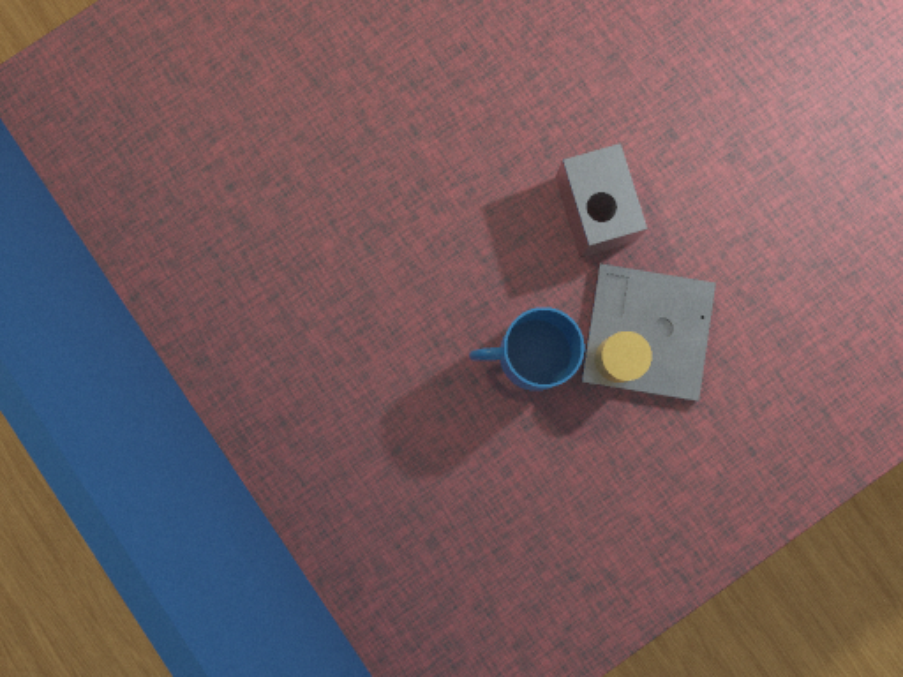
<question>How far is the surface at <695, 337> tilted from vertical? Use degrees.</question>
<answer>90 degrees</answer>
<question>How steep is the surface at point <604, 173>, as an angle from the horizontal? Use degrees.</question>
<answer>0 degrees</answer>
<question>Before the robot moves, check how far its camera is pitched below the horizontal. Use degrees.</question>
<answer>85 degrees</answer>
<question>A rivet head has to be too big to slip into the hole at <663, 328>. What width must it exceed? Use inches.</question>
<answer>0.9 in</answer>
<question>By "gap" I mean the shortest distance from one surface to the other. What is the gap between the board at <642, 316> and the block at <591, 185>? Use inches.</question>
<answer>0.6 in</answer>
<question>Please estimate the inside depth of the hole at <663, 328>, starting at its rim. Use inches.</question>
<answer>0.3 in</answer>
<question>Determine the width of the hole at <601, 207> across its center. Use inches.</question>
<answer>1.3 in</answer>
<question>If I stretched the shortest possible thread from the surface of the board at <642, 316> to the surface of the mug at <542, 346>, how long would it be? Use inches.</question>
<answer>0.5 in</answer>
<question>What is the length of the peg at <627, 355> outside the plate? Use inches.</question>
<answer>2.1 in</answer>
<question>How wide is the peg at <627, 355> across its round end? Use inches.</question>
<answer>2.2 in</answer>
